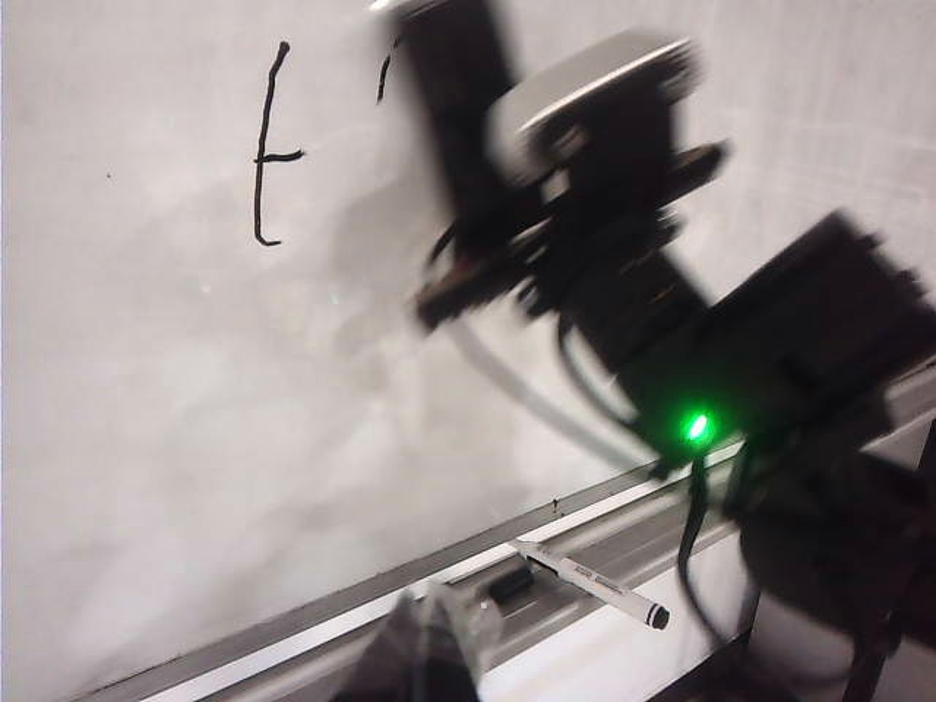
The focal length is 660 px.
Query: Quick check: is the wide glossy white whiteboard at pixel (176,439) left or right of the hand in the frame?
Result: left
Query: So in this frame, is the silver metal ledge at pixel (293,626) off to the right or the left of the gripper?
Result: left
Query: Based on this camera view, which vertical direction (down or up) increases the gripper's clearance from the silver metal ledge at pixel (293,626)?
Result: up
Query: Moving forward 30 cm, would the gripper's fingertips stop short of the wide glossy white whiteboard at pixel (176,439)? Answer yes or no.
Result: no
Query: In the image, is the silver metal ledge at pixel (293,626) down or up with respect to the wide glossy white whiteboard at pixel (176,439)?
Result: down
